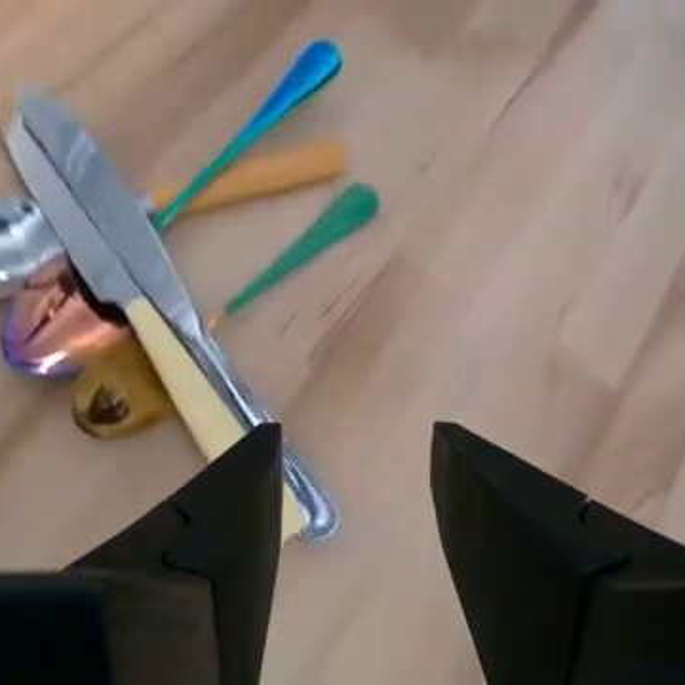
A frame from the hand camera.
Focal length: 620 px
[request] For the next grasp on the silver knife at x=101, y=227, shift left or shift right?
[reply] left
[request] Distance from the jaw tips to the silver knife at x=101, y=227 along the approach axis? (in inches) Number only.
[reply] 5.9
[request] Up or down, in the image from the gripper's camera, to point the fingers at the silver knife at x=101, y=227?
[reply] up
